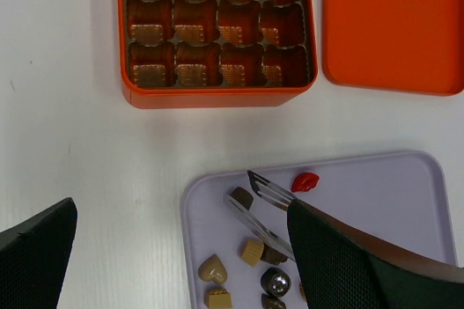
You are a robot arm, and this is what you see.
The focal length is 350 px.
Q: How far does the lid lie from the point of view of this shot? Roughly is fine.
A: Approx. 0.41 m.
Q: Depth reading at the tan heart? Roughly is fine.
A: Approx. 0.34 m.
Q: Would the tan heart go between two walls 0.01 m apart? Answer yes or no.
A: No.
